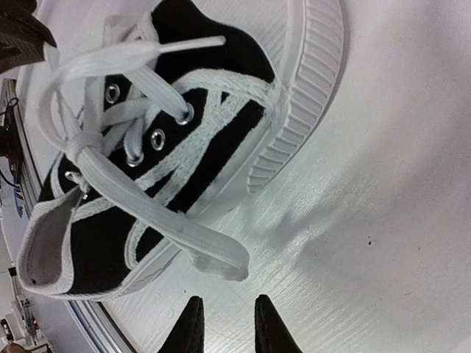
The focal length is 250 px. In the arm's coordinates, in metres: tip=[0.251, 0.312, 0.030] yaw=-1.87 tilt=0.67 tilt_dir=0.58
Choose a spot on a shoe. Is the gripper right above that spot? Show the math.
Shoe: at (185, 132)
Spot straight below the gripper: (269, 273)
Gap right in the picture ≈ -0.016 m
Gap up in the picture ≈ 0.067 m
Picture right, in the arm's axes = (cos(yaw), sin(yaw)) = (cos(-1.87), sin(-1.87)) = (-0.295, -0.956)
Picture up, in the arm's axes = (-sin(yaw), cos(yaw)) = (0.956, -0.295)
Move = gap right × picture right + gap up × picture up = -0.016 × (-0.295, -0.956) + 0.067 × (0.956, -0.295) = (0.069, -0.004) m
Target = tip + move = (0.251, 0.312) + (0.069, -0.004) = (0.320, 0.308) m
Distance to move = √(0.069² + (-0.004)²) = 0.069 m
Lined up (within 0.02 m)? 0.069 ≥ 0.02, so no
